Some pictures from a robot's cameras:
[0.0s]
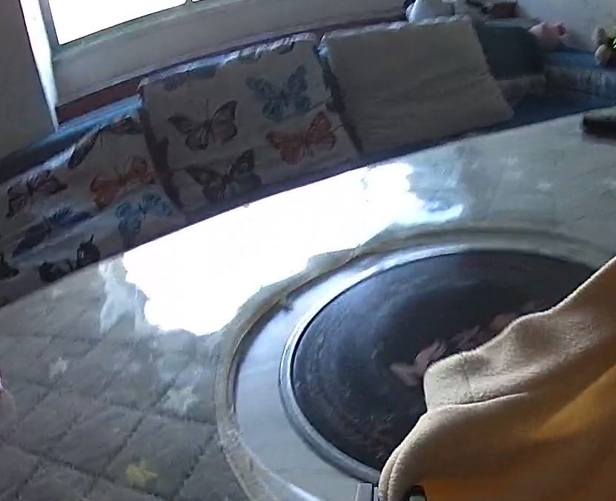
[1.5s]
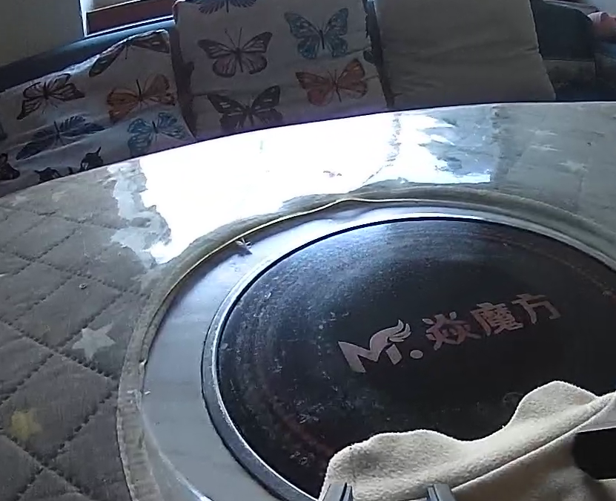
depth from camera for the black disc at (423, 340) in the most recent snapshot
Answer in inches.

9.8 inches

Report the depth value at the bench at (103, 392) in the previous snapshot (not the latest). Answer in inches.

13.6 inches

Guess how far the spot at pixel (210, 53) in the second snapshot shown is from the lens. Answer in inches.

65.4 inches

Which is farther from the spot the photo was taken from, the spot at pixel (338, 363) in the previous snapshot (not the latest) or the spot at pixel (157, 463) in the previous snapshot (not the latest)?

the spot at pixel (338, 363) in the previous snapshot (not the latest)

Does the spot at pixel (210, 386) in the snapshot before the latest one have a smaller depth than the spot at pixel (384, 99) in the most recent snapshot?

yes

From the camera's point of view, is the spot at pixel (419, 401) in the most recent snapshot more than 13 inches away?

no

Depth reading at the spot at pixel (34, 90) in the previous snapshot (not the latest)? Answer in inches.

69.8 inches

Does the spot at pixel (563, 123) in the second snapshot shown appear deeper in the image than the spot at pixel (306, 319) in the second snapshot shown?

yes

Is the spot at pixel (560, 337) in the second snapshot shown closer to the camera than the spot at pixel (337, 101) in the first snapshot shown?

yes

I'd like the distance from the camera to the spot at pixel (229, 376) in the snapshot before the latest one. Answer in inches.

13.0 inches

